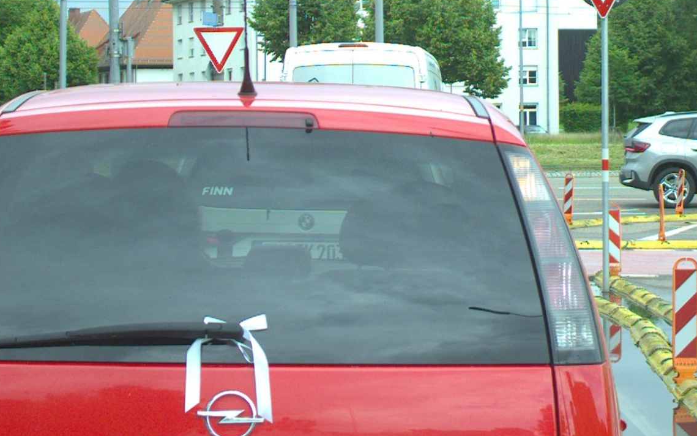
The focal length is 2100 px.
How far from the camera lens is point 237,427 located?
3.94 metres

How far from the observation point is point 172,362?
386 cm

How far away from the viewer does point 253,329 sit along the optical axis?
4.00 m

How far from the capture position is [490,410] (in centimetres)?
399

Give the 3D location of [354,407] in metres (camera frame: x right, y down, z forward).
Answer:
(0.01, 0.35, 3.93)

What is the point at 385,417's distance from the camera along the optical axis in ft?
13.0

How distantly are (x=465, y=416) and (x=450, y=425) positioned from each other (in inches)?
1.4

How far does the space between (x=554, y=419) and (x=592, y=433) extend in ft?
0.30

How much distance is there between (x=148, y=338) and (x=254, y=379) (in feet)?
0.76

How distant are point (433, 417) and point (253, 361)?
35 centimetres

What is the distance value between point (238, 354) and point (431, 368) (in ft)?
1.21

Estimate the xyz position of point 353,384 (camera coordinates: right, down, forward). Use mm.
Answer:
(10, 306, 3898)

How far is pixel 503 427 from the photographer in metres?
3.98

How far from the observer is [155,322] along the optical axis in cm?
394

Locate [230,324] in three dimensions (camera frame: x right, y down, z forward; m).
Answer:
(-0.23, 0.21, 4.09)

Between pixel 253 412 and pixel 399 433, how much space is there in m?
0.28

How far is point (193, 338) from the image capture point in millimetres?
3970

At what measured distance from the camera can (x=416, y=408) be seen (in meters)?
3.98
